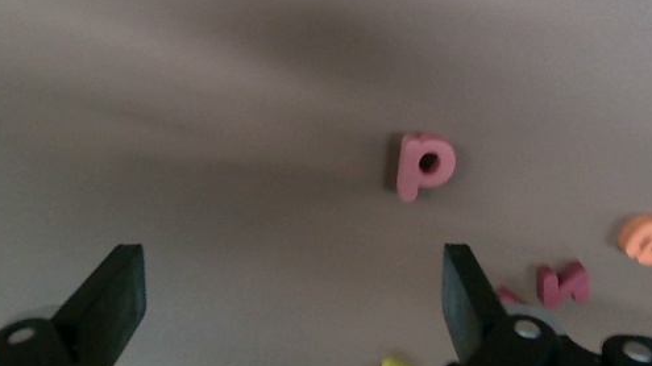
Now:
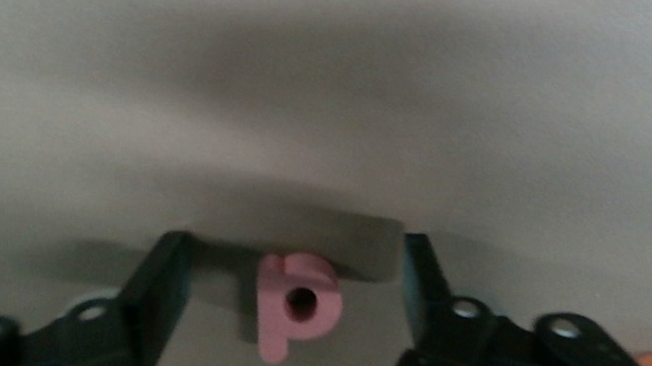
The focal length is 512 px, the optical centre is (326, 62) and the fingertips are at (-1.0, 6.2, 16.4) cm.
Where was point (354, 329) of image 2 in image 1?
[464, 181]
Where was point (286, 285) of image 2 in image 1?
[419, 150]
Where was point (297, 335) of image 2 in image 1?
[424, 183]
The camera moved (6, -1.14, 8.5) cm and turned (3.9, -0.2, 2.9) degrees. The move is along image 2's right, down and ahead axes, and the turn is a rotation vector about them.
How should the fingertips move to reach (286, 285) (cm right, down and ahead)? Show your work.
Same point in image 1: (419, 150)
Lens distortion: small
With the camera's turn undone = (419, 150) rotated by (-3.9, 0.2, -2.9) degrees = (427, 181)
Shift in x = 427 - 286 = 141 px
Pixels from centre = 427 - 326 = 101 px
Depth = (focal length × move right - pixels from centre × move ahead) / shift = (512 × 6 - 101 × 8.5) / 141 = (3072 - 858.5) / 141 = 2213.5 / 141 = 15.7 cm
Right of the camera = (x - centre x) × depth / focal length = (286 - 326) × 15.7 / 512 = -1.2 cm
Down from the camera = (y - centre y) × depth / focal length = (285 - 62) × 15.7 / 512 = 6.8 cm
From the fingertips = (right, down, depth) - fingertips = (-1.2, 6.8, 15.7) - (-1.0, 6.2, 16.4) = (-0.2, 0.6, -0.7) cm
If I closed now, would that point be between the fingertips? yes
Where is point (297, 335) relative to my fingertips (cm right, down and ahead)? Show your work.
Same point in image 1: (424, 183)
Lens distortion: small
With the camera's turn undone = (424, 183) rotated by (-3.9, 0.2, -2.9) degrees = (435, 215)
Shift in x = 435 - 297 = 138 px
Pixels from centre = 435 - 326 = 109 px
Depth = (focal length × move right - pixels from centre × move ahead) / shift = (512 × 6 - 109 × 8.5) / 138 = (3072 - 926.5) / 138 = 2145.5 / 138 = 15.5 cm
Right of the camera = (x - centre x) × depth / focal length = (297 - 326) × 15.5 / 512 = -0.9 cm
Down from the camera = (y - centre y) × depth / focal length = (335 - 62) × 15.5 / 512 = 8.3 cm
From the fingertips = (right, down, depth) - fingertips = (-0.9, 8.3, 15.5) - (-1.0, 6.2, 16.4) = (0.1, 2.1, -0.9) cm
If I closed now, would that point be between the fingertips? no
